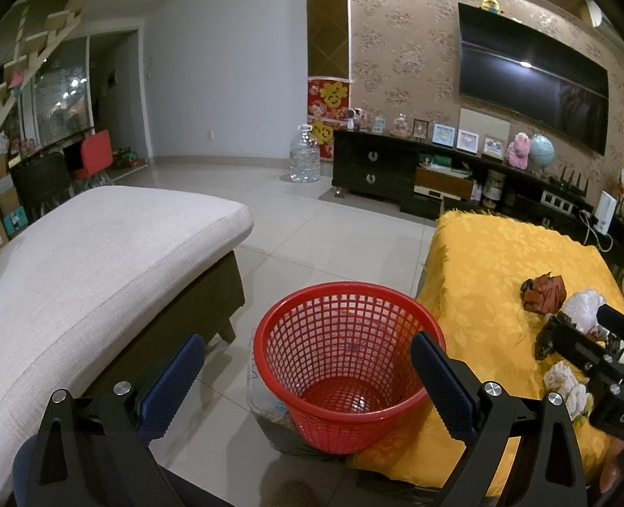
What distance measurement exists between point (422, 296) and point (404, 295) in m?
0.16

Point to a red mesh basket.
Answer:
(348,362)

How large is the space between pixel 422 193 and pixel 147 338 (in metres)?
1.51

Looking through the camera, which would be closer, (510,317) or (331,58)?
(510,317)

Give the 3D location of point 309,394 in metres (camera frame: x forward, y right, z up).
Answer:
(0.375, -0.003, -0.226)

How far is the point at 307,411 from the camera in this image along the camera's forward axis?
18.7 centimetres

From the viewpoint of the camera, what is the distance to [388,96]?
60.66 inches

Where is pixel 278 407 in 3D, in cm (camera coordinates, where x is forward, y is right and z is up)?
(34.7, -5.0, -23.5)

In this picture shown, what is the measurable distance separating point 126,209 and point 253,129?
195.4 centimetres

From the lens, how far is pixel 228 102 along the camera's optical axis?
82.86 inches

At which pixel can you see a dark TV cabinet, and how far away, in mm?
(411, 181), 1397 mm

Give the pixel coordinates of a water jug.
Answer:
[305, 160]

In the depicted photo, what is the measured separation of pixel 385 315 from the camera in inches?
13.53

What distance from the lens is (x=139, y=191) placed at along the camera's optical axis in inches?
23.88

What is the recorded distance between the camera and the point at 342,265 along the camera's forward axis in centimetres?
106.0

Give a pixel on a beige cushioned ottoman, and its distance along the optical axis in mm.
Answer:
[87,270], 314 mm

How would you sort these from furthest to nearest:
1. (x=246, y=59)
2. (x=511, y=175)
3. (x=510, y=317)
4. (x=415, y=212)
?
1. (x=246, y=59)
2. (x=415, y=212)
3. (x=511, y=175)
4. (x=510, y=317)

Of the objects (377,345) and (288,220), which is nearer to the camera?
(377,345)

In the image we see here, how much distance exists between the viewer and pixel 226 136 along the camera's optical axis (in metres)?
2.32

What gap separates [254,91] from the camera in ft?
6.36

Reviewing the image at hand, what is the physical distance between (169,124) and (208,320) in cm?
304.8
